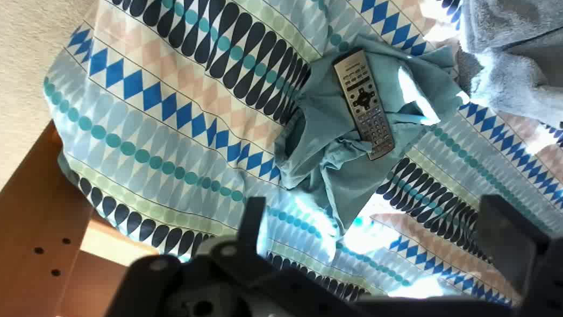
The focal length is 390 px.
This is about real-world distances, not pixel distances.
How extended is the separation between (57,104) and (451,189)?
697 millimetres

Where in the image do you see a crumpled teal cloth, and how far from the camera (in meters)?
(354, 182), 0.666 meters

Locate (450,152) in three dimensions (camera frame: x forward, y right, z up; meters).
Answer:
(0.740, 0.324, 0.011)

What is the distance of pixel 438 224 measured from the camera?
821mm

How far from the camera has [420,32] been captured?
0.607 meters

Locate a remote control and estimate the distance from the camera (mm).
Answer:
[365,104], 617 mm

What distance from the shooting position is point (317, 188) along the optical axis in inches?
26.02

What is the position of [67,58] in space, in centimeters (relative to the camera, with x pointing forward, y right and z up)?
(52.7, -27.8, 13.0)

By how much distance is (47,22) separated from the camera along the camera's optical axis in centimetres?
102.8

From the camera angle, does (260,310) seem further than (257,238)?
No

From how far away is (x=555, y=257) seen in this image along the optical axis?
10.6 centimetres

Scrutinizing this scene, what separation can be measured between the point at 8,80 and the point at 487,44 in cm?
115.5

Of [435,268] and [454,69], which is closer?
[454,69]

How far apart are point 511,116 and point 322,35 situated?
426 mm

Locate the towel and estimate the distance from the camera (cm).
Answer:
(550,32), 62.1 cm

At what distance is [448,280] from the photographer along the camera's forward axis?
0.916 metres

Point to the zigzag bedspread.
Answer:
[169,118]

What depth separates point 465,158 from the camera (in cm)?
75.8

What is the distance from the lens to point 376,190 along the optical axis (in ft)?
2.383

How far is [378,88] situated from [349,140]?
95 millimetres

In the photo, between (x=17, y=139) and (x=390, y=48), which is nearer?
(x=390, y=48)
